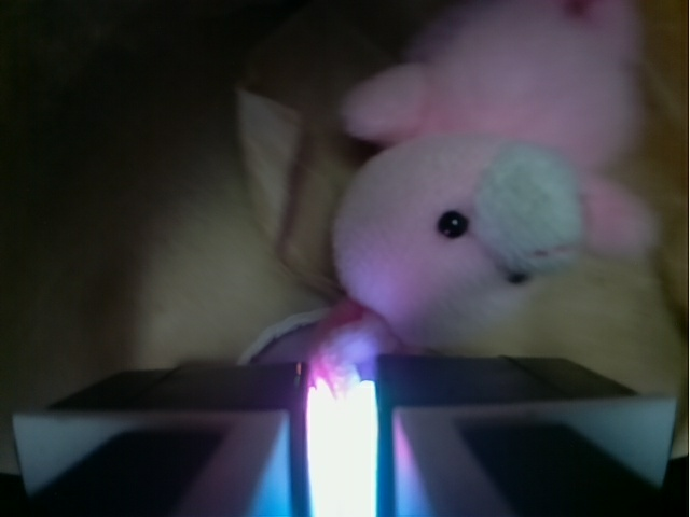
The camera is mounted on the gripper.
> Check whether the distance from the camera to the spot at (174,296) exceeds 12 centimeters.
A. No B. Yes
A
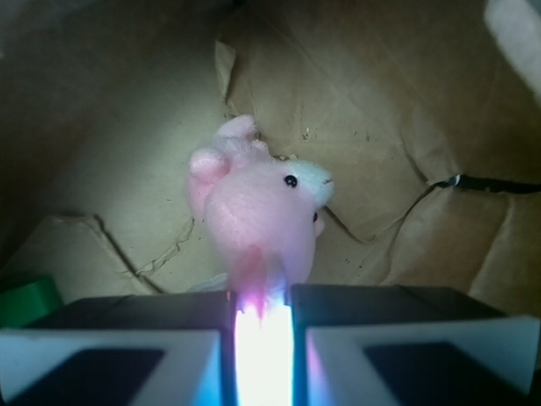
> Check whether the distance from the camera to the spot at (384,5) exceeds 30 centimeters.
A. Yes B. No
B
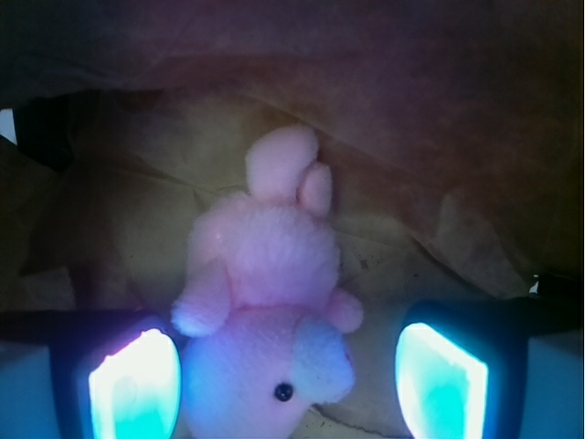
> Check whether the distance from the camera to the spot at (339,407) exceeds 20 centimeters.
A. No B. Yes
A
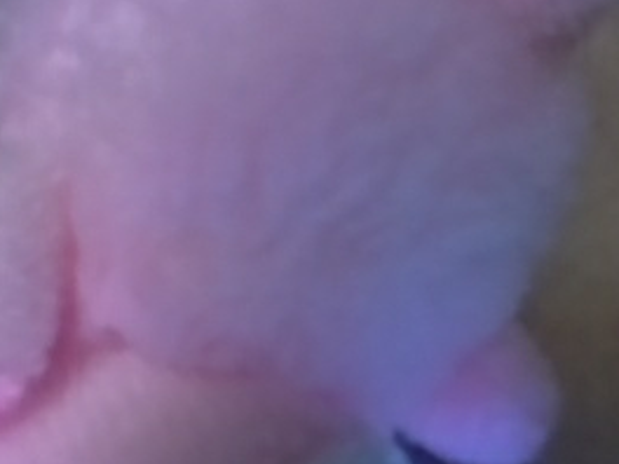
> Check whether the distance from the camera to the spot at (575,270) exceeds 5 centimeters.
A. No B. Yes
B
